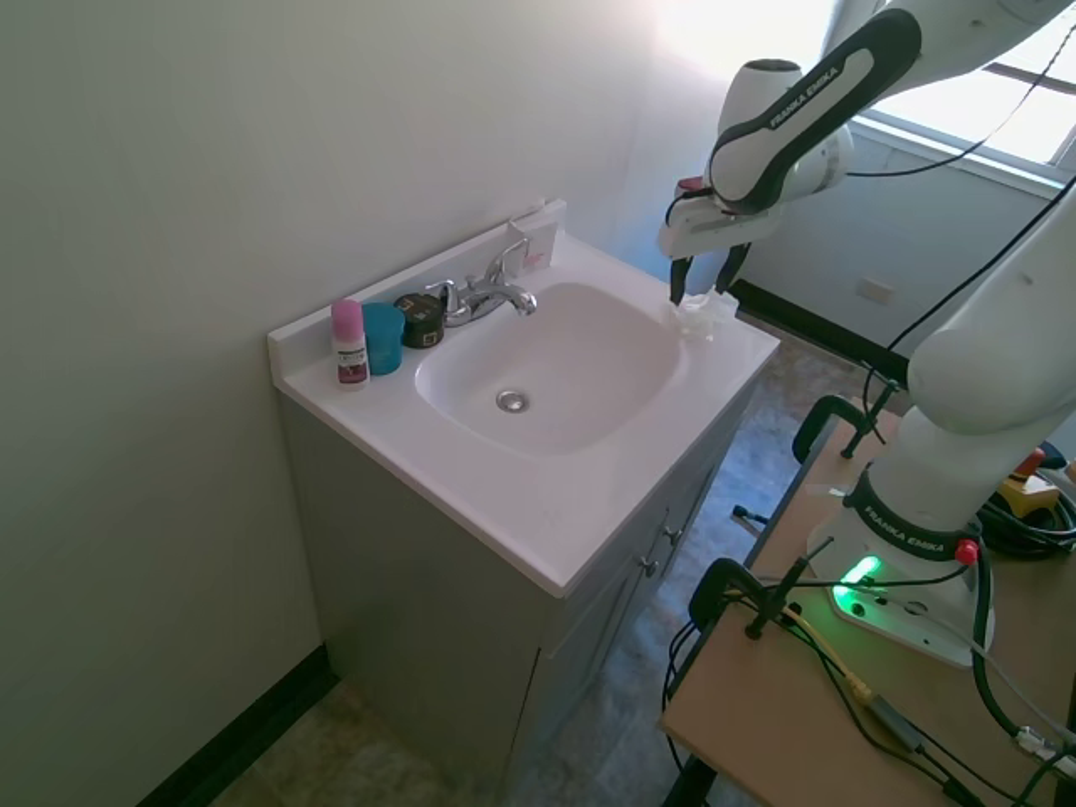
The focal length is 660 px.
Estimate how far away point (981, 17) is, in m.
0.56
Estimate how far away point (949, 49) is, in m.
0.58
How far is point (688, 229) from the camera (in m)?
0.90
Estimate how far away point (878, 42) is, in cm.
59.4
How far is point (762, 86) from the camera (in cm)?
77.6
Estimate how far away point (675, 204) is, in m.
0.88
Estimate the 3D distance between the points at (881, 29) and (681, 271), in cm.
40.9
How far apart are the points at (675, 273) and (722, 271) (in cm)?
9.9
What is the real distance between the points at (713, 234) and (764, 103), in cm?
18.6
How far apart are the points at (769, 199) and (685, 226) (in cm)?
16.7
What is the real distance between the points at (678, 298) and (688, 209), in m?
0.16
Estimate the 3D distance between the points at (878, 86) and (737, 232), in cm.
34.3
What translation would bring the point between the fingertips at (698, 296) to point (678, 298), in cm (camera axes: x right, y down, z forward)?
-3.9, 0.8, -3.4
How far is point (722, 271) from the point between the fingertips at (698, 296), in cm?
5.3
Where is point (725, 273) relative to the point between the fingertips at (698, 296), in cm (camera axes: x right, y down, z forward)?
3.9, -3.5, -1.1
